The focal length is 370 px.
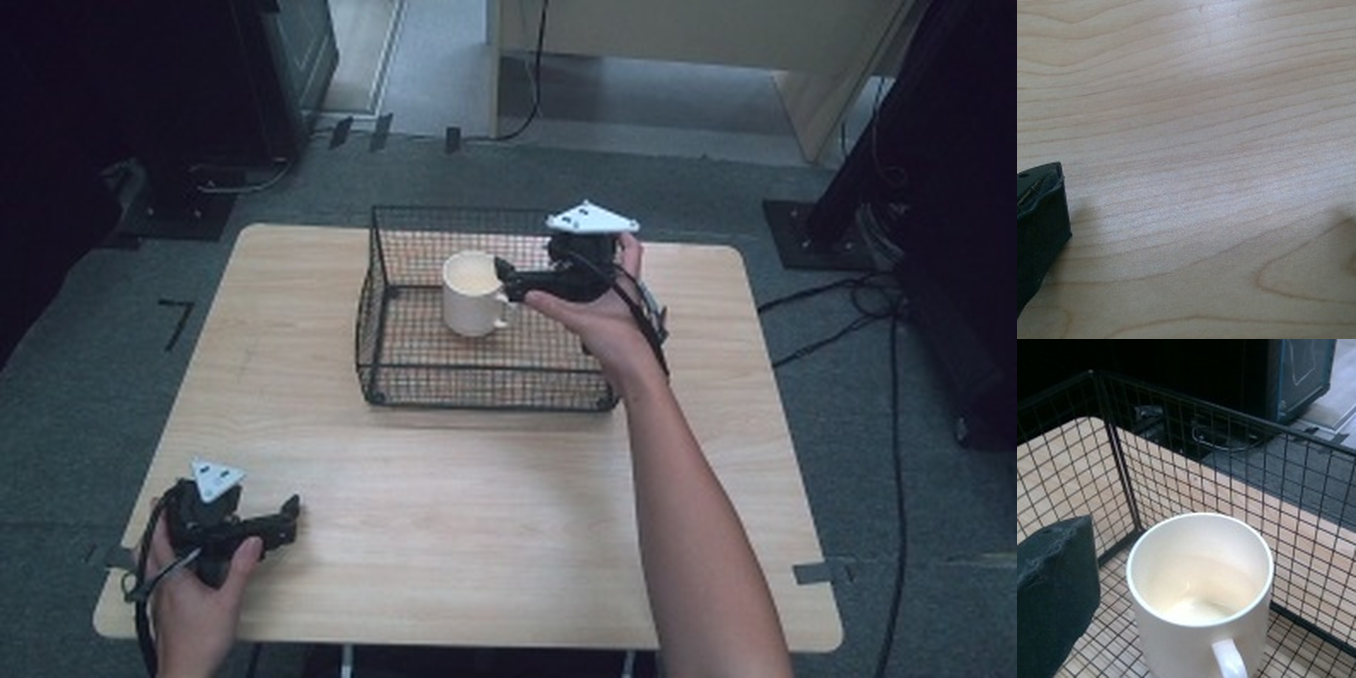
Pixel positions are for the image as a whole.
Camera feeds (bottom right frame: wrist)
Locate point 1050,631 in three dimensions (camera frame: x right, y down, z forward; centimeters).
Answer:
(-2.5, 2.3, 7.3)

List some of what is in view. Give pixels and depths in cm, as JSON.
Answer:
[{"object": "mug", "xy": [1198, 604], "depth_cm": 27.6}]

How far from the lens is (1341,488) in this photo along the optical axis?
45.72 inches

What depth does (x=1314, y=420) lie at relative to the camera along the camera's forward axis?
1694mm

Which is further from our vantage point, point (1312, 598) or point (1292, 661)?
point (1312, 598)

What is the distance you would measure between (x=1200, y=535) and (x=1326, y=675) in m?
0.131

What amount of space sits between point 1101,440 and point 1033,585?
46.8 cm

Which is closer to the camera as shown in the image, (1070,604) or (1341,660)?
(1070,604)

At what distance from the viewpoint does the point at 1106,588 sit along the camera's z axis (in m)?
0.327

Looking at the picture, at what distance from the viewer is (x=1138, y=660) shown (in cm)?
27.5

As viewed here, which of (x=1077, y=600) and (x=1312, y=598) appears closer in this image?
(x=1077, y=600)

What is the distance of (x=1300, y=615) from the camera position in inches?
10.96

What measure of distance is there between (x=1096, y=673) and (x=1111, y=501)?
0.621 ft

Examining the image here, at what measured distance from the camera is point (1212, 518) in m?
0.238

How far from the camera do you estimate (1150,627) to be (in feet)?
0.631

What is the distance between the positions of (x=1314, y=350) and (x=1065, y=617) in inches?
68.53

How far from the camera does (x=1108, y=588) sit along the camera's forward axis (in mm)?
327

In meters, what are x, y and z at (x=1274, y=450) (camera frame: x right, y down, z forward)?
(0.330, -0.214, 1.336)
